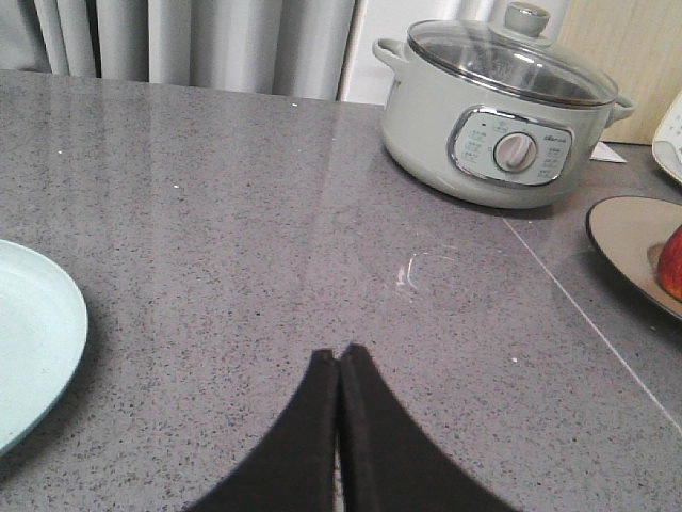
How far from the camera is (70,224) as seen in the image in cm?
43.1

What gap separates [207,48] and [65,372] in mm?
542

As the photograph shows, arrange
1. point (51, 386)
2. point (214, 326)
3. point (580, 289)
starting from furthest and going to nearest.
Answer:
point (580, 289)
point (214, 326)
point (51, 386)

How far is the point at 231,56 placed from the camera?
72.0 cm

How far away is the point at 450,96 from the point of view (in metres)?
0.532

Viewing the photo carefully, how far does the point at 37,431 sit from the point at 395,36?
2.102 feet

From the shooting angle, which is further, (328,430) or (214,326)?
(214,326)

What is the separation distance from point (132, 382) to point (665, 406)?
39.0 cm

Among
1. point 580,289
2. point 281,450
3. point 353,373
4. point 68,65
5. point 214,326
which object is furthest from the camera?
point 68,65

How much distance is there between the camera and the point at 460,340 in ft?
1.366

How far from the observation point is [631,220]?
58.3 centimetres

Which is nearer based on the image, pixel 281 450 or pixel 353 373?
pixel 281 450

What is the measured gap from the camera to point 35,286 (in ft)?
1.166

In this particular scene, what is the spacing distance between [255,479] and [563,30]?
83.6 cm

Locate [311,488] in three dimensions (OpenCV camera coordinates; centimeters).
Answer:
(-0.4, 3.0, 6.6)

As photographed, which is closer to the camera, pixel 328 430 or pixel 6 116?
pixel 328 430

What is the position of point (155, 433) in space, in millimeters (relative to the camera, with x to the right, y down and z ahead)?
(-109, 108, 301)

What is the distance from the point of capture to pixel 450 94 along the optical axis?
0.532 m

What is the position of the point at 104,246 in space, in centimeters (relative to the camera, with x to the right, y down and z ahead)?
(-19.1, 0.2, 41.8)

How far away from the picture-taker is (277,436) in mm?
79

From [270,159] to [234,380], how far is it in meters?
0.308

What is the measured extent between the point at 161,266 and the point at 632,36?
75.7cm

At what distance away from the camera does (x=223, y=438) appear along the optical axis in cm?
30.7
